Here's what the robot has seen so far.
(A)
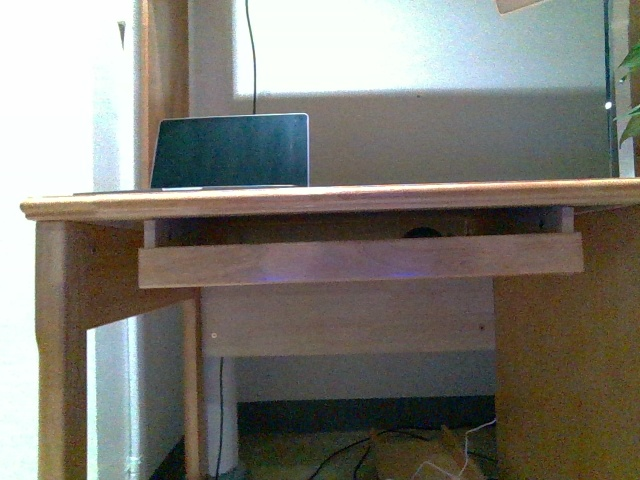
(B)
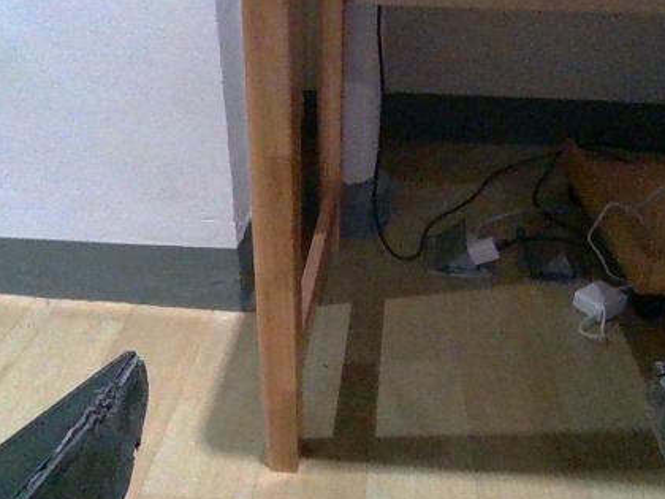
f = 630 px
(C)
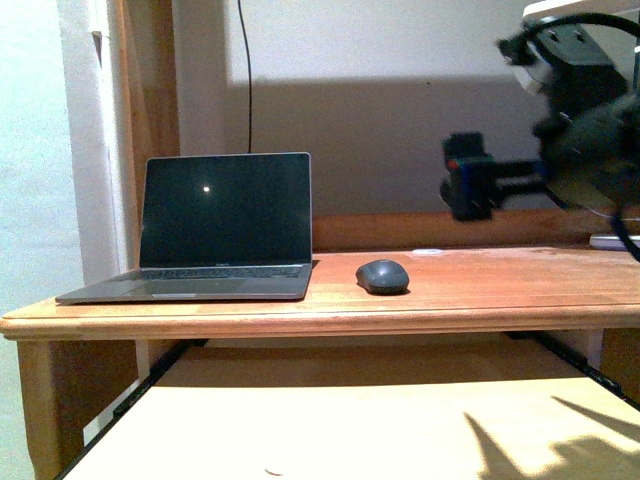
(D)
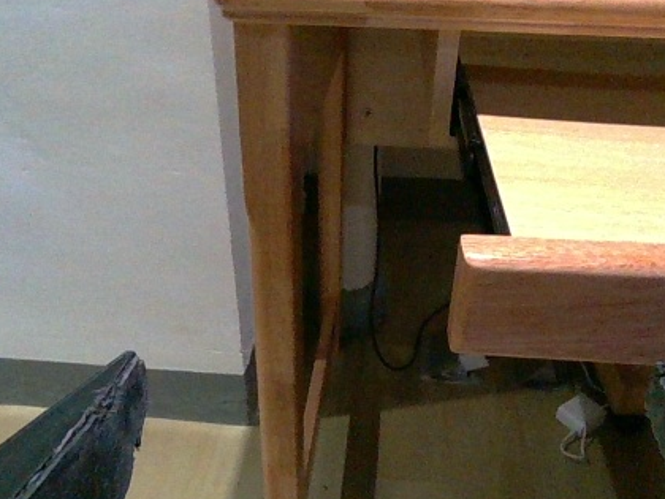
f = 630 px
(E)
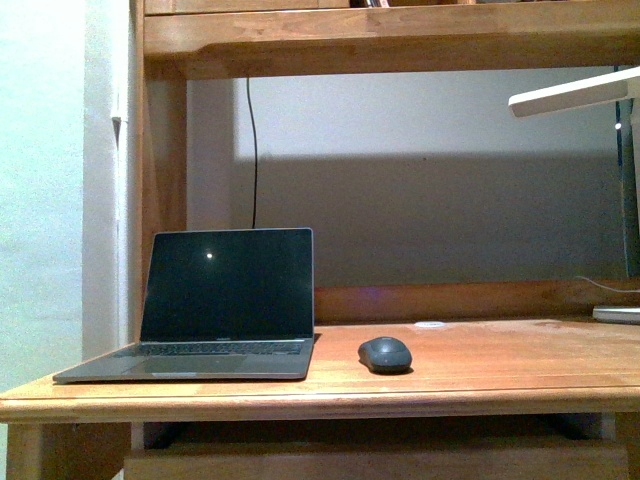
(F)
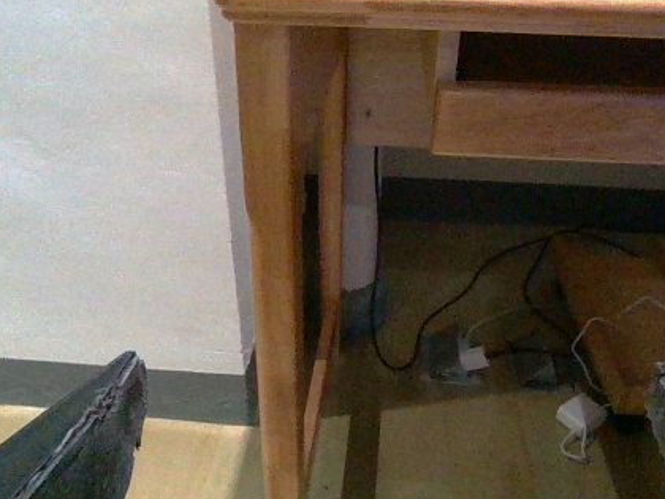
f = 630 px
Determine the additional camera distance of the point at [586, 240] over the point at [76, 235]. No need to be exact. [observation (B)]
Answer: about 9 inches
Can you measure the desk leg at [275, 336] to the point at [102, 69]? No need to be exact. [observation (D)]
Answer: about 16 inches
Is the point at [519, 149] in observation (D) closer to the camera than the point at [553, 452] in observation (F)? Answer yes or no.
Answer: yes
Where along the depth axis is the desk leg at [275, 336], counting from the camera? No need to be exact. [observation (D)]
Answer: about 21 inches
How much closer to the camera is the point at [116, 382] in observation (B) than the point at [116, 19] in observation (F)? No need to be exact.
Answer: 24 inches
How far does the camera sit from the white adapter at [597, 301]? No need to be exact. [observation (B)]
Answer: about 36 inches
